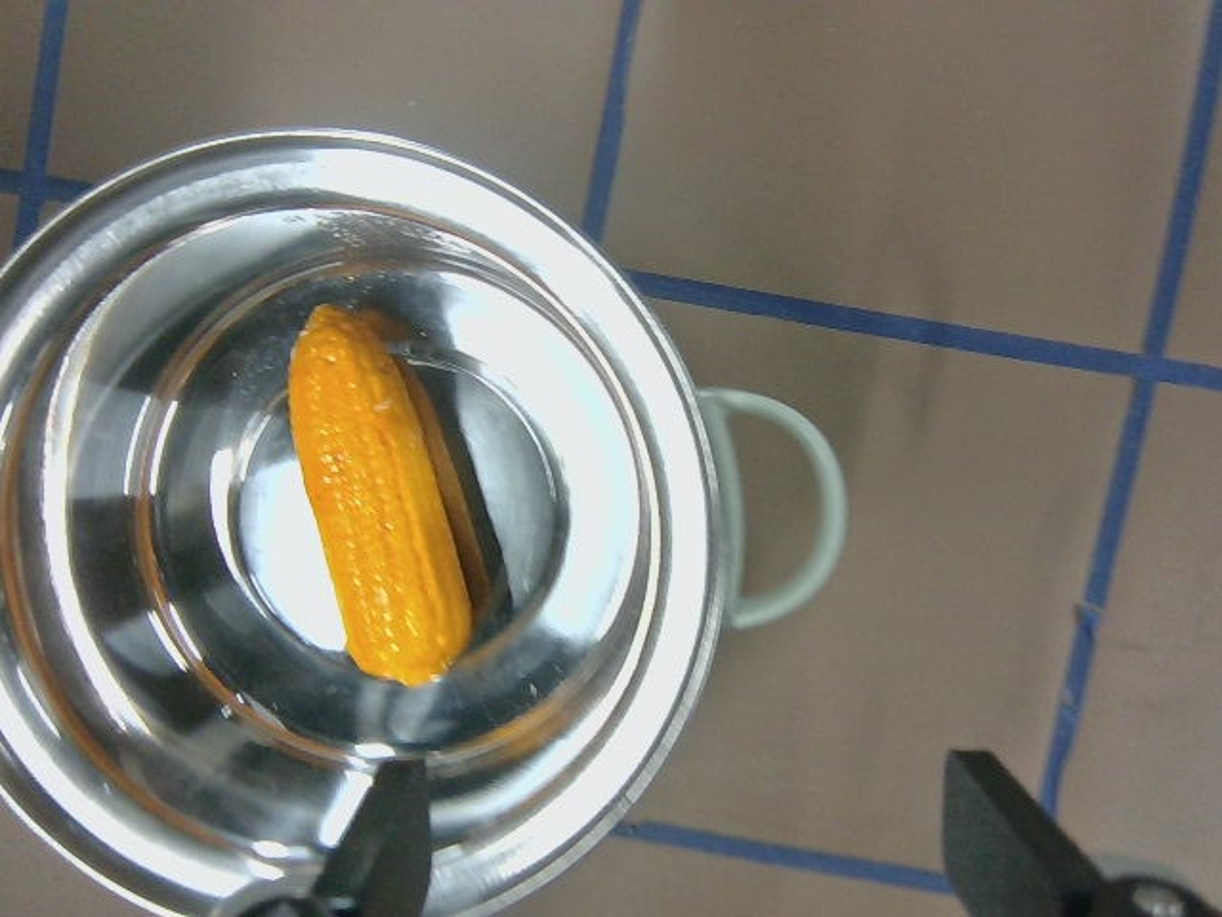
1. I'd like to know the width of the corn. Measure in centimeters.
4.4 cm
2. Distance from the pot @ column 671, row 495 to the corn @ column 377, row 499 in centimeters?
10.8 cm
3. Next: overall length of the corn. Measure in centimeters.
13.5 cm
